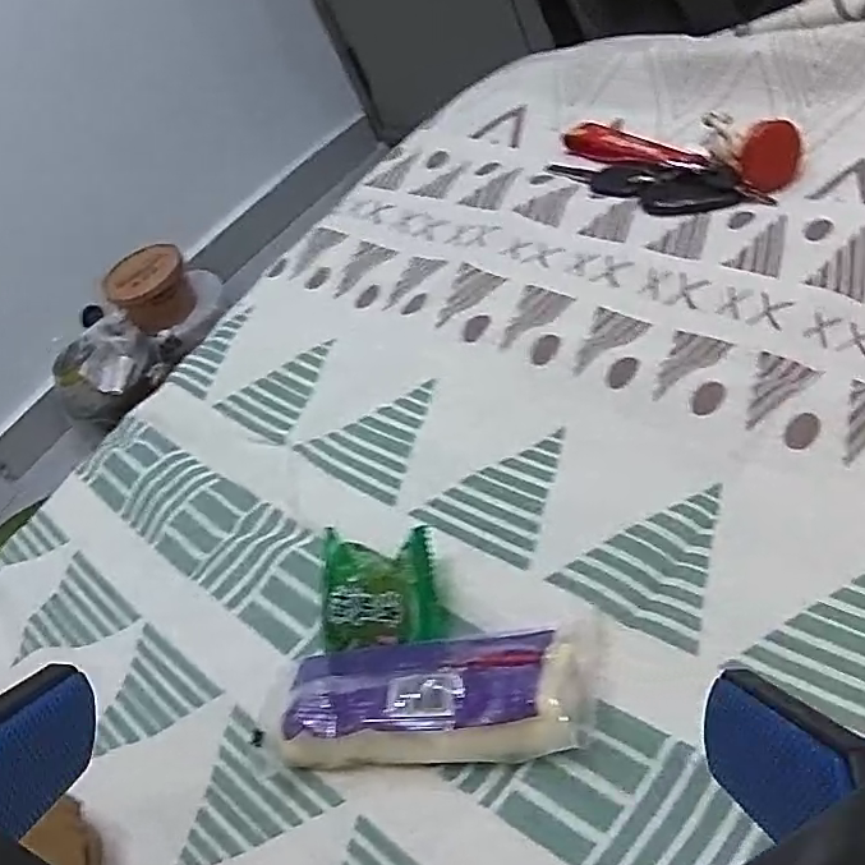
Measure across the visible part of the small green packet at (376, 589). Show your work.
True size ≈ 4.6 cm
Edge pixels: (321, 592), (439, 587)
Size in the image = sqrt((439 - 321)^2 + (592 - 587)^2) = 118 px
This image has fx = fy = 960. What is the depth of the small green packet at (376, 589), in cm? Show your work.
Distance from the camera = focal length * true size / size in the image = 960 * 4.6 / 118 = 37.4 cm
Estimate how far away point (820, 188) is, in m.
0.452
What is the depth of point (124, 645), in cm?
44.1
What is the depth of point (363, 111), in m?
1.719
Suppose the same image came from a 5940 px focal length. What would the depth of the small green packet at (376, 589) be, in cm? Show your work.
Distance from the camera = focal length * true size / size in the image = 5940 * 4.6 / 118 = 231.6 cm
